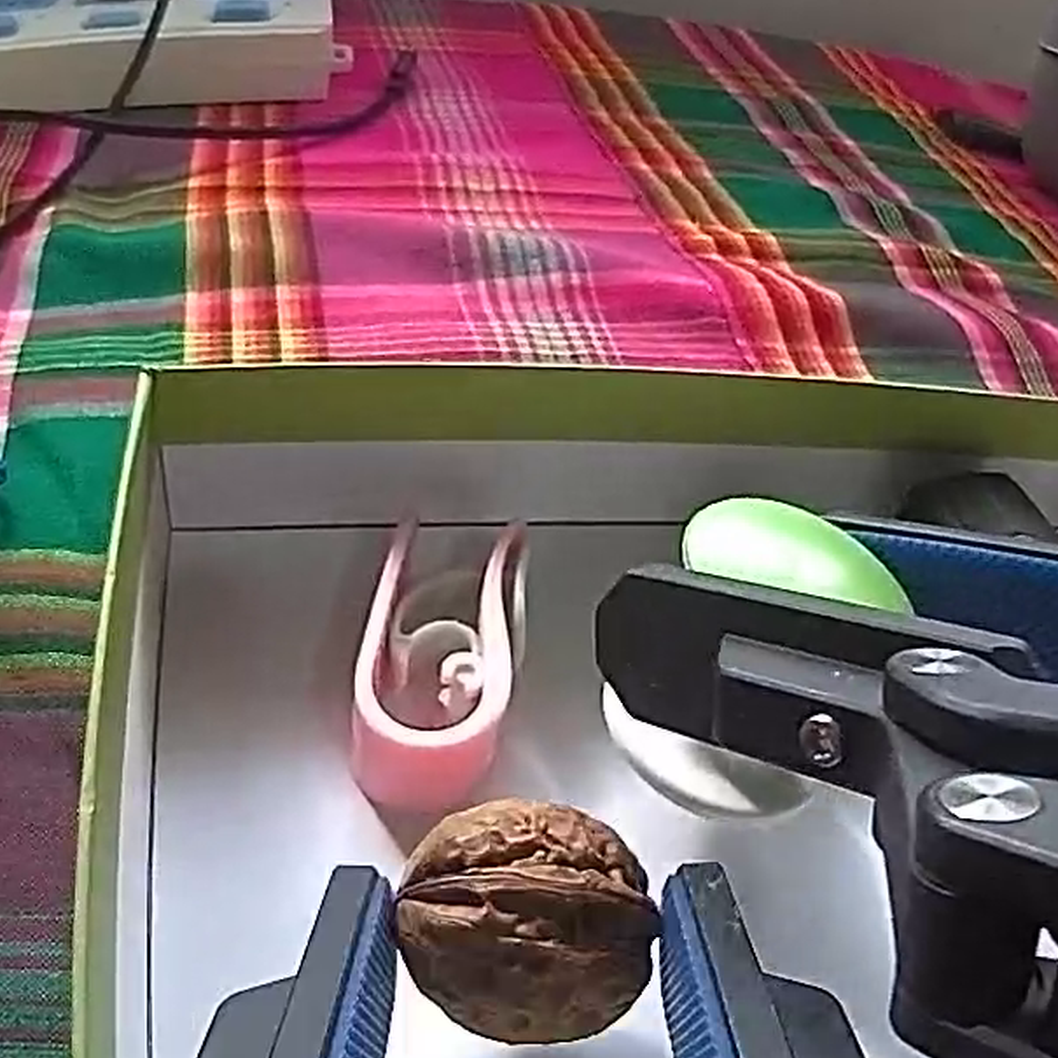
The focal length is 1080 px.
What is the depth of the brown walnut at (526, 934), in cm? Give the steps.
Real size ~ 2.7 cm
Edges: (526, 801), (526, 1043)
Size in pixels = 1043 - 801 = 242 px
Depth = focal length * real size / size in pixels = 1080 * 2.7 / 242 = 12.0 cm
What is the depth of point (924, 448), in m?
0.191
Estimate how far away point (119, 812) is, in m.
0.120
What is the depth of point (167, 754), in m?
0.150
